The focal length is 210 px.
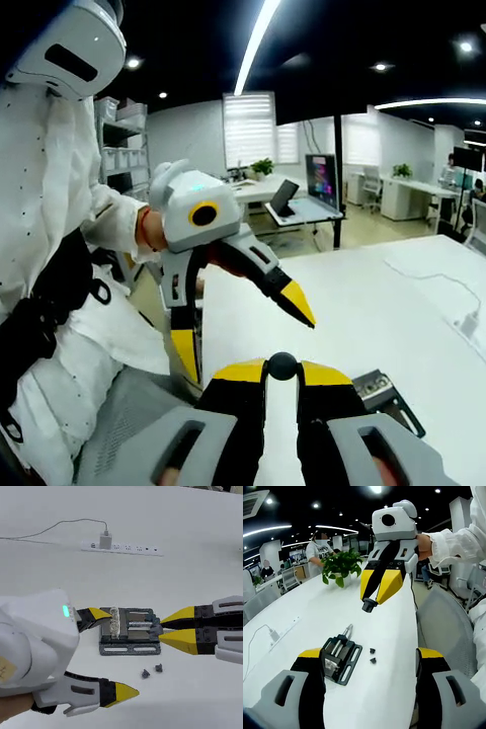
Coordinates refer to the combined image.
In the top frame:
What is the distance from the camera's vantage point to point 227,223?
0.654 ft

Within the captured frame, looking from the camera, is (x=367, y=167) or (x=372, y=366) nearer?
(x=372, y=366)

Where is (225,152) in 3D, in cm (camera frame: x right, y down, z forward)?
(-41.3, -186.5, 416.4)

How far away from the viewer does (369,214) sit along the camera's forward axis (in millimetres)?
3529

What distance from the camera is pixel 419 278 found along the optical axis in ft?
1.64

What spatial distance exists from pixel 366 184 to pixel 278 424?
4.40m

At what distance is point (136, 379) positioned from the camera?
0.22m

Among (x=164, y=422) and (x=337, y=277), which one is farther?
(x=337, y=277)

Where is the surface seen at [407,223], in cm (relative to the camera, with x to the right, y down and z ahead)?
(285.7, -40.6, 296.5)

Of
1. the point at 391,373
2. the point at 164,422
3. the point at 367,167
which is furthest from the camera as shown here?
the point at 367,167

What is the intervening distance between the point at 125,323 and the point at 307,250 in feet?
7.67

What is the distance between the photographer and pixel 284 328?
0.43 metres

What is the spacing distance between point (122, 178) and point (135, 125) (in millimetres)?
690

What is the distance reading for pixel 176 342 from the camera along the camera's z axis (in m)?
0.16

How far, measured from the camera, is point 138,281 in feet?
7.06

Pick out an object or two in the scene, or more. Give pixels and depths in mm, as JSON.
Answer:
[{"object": "rubber stopper", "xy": [283, 363], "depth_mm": 109}, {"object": "vise", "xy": [385, 390], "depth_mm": 208}]

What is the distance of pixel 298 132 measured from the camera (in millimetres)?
4127

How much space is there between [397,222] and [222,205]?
3916mm
